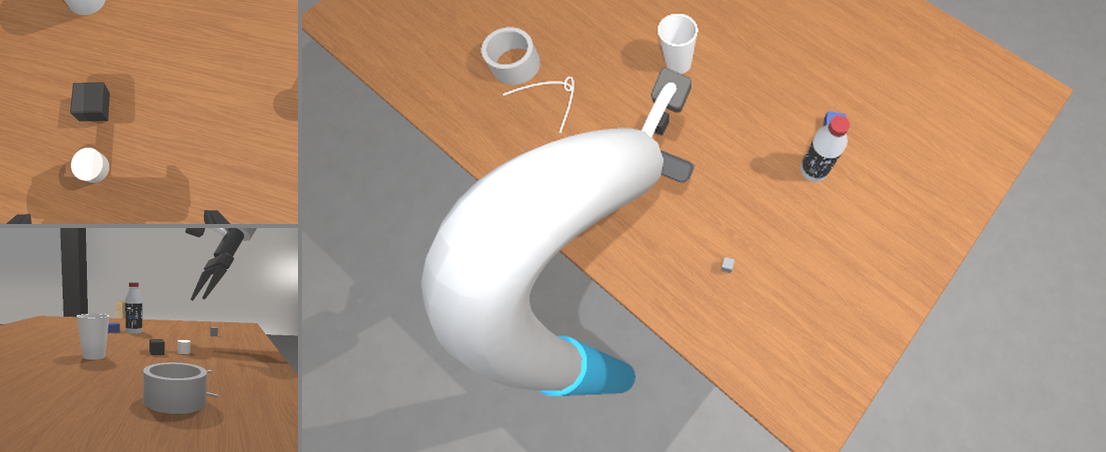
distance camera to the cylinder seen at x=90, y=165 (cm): 25.3
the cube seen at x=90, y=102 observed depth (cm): 26.9
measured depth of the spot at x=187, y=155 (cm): 27.8
